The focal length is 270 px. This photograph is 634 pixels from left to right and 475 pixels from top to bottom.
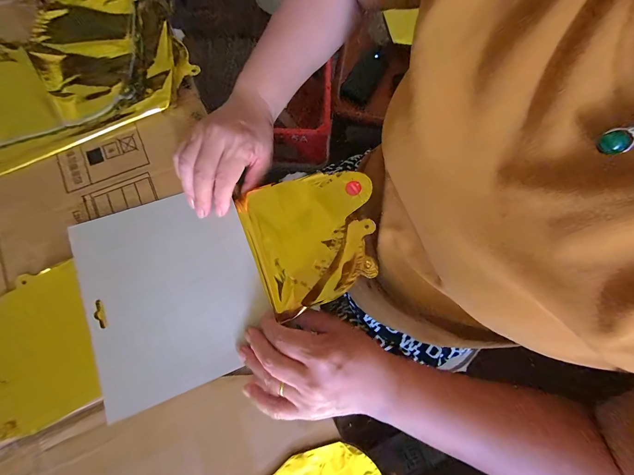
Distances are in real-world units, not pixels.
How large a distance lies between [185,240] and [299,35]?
0.257 m

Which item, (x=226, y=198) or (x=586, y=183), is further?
(x=226, y=198)

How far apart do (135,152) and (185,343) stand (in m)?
0.221

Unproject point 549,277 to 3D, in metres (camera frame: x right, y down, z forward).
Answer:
(0.128, 0.022, 0.148)

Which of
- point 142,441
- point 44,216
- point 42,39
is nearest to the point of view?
point 142,441

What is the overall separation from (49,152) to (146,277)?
18.2 cm

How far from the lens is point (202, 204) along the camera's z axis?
0.278 m

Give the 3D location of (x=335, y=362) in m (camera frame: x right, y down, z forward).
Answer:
(0.014, 0.098, 0.211)

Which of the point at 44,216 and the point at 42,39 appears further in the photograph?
the point at 42,39

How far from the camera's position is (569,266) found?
142 mm

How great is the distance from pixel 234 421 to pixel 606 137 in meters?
0.325

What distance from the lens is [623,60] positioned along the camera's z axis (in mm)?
116

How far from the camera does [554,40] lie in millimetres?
134

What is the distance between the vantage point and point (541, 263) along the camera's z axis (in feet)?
0.492

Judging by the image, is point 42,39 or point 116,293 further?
point 42,39

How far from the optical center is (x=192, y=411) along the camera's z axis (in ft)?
0.824

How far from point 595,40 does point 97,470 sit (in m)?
0.451

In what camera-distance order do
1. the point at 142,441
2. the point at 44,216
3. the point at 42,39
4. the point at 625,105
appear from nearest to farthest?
the point at 625,105 → the point at 142,441 → the point at 44,216 → the point at 42,39

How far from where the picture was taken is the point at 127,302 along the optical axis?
0.273m

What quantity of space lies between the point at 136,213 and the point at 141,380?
6.50 inches

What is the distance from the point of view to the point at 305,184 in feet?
0.898

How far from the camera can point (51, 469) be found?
9.37 inches

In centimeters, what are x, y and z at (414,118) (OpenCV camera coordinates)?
(6.9, -8.4, 19.0)
